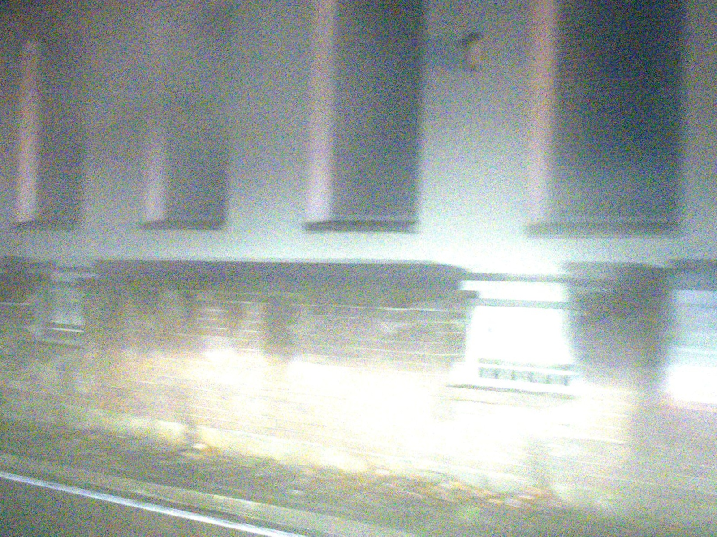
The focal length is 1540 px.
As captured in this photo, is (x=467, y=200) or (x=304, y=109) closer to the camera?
(x=467, y=200)

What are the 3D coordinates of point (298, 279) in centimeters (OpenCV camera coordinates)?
(-47, 9, 1210)

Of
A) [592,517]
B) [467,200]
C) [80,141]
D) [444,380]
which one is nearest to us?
[592,517]

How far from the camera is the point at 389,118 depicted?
11.7 metres

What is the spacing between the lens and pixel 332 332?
387 inches

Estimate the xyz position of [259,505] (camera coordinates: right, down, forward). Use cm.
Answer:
(-59, 140, 912)

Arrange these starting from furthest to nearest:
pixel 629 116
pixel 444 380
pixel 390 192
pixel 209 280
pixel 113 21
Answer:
pixel 113 21 → pixel 209 280 → pixel 390 192 → pixel 629 116 → pixel 444 380

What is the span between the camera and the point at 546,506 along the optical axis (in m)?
8.23

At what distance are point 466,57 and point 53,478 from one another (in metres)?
4.09

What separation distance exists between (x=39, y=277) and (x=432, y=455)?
7.11 m

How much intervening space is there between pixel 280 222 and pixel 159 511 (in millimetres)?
3538

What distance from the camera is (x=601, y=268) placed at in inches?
384

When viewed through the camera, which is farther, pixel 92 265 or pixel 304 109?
pixel 92 265

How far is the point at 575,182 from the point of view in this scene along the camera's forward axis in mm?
10216

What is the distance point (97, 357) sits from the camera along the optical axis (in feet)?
39.5

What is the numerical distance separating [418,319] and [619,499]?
183 cm

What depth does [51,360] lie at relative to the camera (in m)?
12.5

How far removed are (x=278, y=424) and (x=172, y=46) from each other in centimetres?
466

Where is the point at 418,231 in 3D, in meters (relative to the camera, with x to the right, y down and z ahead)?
(0.44, -0.26, 11.11)

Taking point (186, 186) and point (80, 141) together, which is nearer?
point (186, 186)

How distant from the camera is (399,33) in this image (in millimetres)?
11675

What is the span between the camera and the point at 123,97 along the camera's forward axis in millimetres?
14032

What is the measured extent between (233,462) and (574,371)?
2415mm
